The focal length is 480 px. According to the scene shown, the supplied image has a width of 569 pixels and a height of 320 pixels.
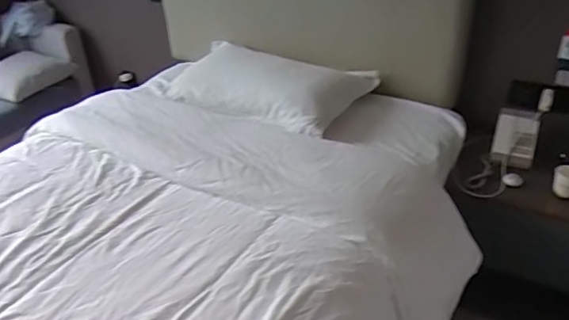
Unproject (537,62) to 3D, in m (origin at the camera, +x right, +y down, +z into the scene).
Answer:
(0.869, -0.336, 1.636)

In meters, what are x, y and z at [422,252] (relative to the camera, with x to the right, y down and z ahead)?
(0.355, 0.237, 1.225)

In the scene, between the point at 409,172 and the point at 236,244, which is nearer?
the point at 236,244

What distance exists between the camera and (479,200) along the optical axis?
1.441 m

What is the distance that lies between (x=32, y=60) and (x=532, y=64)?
7.935 feet

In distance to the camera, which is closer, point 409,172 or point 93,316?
point 93,316

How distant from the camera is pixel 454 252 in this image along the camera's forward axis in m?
1.301

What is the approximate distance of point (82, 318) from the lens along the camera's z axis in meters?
0.973

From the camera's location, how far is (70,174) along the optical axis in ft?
4.648

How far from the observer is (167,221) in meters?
1.230

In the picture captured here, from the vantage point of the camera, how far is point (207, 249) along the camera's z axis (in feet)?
3.765

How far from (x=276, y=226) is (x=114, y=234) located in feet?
1.325

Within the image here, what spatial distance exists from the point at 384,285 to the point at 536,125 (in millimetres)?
921

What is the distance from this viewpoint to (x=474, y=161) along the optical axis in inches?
62.47

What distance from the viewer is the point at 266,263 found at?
42.53 inches

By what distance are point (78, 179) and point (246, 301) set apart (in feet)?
2.338

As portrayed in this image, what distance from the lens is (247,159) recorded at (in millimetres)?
1354

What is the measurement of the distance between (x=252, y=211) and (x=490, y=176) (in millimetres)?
792

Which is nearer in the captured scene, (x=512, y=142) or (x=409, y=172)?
(x=409, y=172)

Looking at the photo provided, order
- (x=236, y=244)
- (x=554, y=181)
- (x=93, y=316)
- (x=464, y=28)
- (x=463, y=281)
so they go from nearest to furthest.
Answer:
(x=93, y=316)
(x=236, y=244)
(x=463, y=281)
(x=554, y=181)
(x=464, y=28)

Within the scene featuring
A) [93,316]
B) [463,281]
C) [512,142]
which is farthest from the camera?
[512,142]

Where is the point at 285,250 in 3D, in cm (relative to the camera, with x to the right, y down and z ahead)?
(0.3, 21.0, 110.6)

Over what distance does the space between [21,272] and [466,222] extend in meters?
1.209
